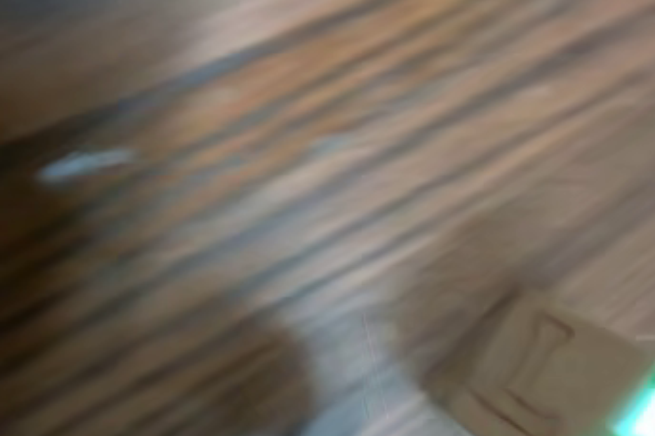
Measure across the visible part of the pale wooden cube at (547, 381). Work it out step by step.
True span ≈ 3.0 cm
Opposite edges: (477, 325), (602, 425)
Span in the image = √((602 - 477)² + (425 - 325)²) = 160 px
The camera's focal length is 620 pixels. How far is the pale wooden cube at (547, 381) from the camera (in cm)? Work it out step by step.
Distance from the camera = focal length · true span / span in the image = 620 · 3.0 / 160 = 11.6 cm
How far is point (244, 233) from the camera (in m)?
0.089
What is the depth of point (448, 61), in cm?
9.6
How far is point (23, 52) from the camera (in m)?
0.068
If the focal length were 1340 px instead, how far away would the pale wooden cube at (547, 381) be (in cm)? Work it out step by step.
Distance from the camera = focal length · true span / span in the image = 1340 · 3.0 / 160 = 25.1 cm
